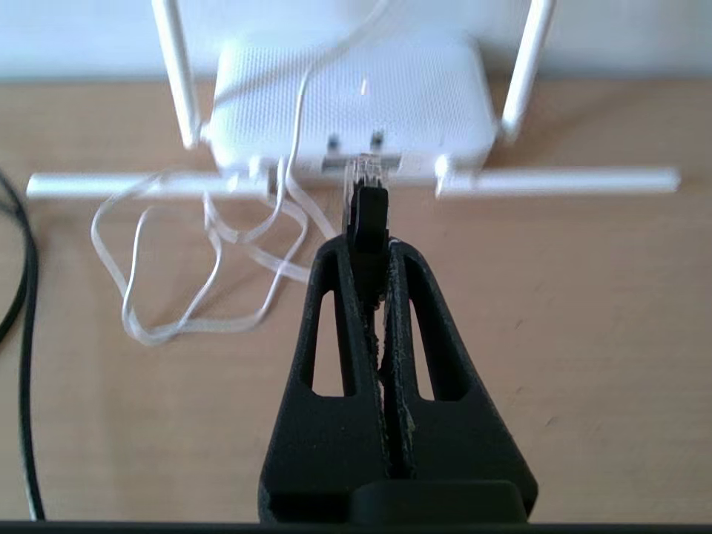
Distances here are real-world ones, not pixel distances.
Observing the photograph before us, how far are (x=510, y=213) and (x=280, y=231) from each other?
164 millimetres

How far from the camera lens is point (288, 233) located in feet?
1.11

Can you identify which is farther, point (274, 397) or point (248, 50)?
point (248, 50)

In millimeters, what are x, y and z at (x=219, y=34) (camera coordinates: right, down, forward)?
(-106, -179, 366)

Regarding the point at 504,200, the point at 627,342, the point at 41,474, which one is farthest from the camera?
the point at 504,200

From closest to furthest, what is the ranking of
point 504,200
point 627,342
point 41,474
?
point 41,474 → point 627,342 → point 504,200

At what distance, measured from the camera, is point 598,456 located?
0.27m

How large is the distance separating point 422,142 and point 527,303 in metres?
0.13

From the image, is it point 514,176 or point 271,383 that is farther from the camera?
point 514,176

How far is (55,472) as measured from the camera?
254mm

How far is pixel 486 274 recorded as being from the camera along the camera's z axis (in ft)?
1.07

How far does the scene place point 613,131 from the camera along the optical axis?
15.46 inches

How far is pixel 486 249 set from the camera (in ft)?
1.10

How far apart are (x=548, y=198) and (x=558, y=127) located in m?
0.07

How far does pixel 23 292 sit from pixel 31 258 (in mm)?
25

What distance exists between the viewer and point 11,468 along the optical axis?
0.25 metres

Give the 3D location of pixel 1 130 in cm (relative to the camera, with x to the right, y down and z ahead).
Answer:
(-28.5, -11.0, 36.9)

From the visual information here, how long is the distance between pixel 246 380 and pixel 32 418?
0.13 meters

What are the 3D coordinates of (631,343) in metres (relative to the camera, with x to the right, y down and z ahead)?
(0.170, 0.048, 0.307)

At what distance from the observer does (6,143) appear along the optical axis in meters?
0.36

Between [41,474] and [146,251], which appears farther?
[146,251]

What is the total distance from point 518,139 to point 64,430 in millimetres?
372

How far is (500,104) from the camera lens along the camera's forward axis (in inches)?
15.65
